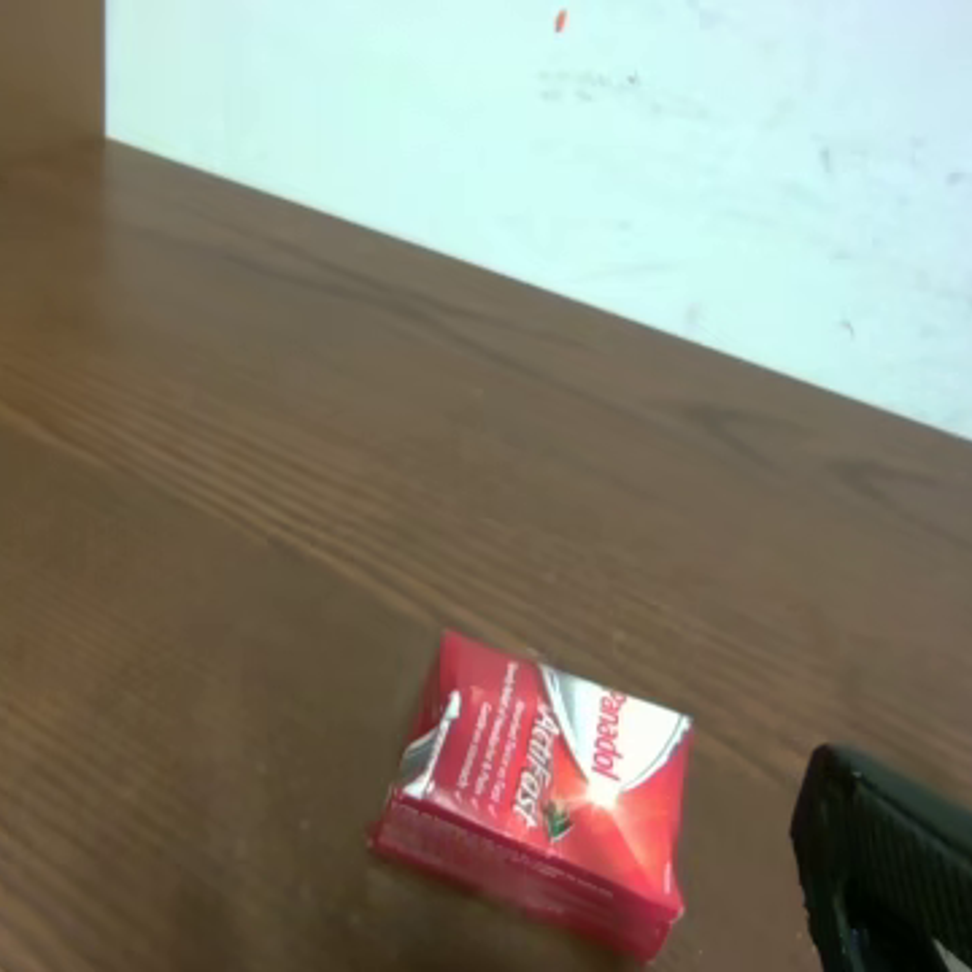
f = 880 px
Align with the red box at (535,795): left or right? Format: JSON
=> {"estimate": "right"}
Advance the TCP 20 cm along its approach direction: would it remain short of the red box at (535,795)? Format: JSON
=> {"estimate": false}
